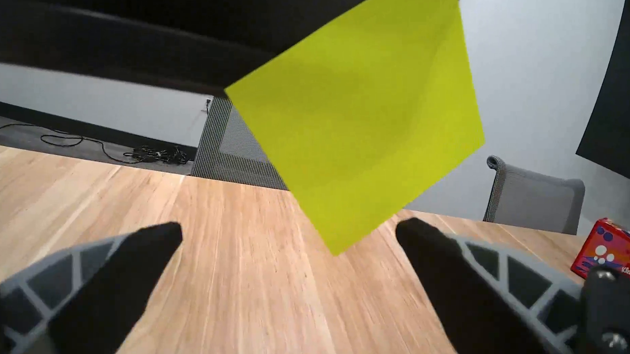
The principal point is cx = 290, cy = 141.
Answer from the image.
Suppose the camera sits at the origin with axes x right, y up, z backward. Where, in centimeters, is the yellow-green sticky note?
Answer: (2.3, 0.9, -10.3)
